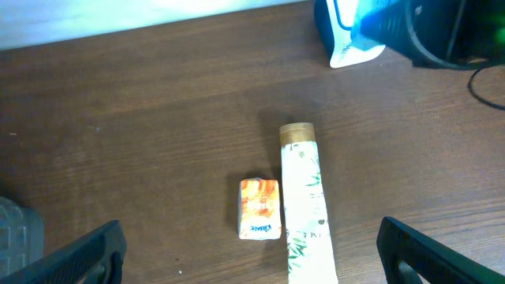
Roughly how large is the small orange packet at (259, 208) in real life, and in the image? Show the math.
True span ~ 7.7 cm
Endpoints: (259, 179), (259, 239)
Apparent span = 239 - 179 = 60 px
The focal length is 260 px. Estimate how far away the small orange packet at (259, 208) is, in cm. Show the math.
Depth = focal length * true span / apparent span = 260 * 7.7 / 60 = 33.4 cm
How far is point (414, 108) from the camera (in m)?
0.405
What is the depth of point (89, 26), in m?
0.419
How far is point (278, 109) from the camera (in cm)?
40.1
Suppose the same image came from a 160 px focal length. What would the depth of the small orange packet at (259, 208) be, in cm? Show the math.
Depth = focal length * true span / apparent span = 160 * 7.7 / 60 = 20.5 cm
